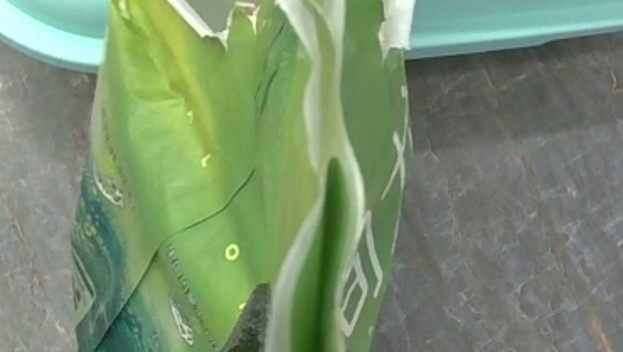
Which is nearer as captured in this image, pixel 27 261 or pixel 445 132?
pixel 27 261

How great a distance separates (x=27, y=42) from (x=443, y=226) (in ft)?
0.845

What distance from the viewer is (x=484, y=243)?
0.448m

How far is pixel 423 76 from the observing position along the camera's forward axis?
46.0 cm

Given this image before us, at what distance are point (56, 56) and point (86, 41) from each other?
0.047 feet

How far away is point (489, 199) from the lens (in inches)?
17.89

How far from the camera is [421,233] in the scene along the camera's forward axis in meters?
0.439

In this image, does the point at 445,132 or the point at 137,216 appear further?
the point at 445,132

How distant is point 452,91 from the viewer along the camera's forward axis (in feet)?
1.518

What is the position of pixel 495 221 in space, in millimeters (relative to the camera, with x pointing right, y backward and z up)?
(114, -453, -29)

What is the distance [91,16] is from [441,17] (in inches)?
6.29

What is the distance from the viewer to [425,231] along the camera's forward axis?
1.444 ft

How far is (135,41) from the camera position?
0.659ft

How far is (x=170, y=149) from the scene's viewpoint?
0.643 ft

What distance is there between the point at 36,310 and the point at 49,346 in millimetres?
20

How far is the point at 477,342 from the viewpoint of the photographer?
0.434m

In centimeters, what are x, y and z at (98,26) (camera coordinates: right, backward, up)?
(-9.0, -30.9, 6.3)

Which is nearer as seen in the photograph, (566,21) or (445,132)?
(566,21)

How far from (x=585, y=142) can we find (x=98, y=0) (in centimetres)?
32.5

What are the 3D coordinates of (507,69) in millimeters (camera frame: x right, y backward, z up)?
(127, -476, 68)

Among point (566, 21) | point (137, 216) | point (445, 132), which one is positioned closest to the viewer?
point (137, 216)

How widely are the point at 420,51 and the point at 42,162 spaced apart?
0.209 meters

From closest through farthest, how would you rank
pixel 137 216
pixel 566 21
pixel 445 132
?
pixel 137 216 → pixel 566 21 → pixel 445 132
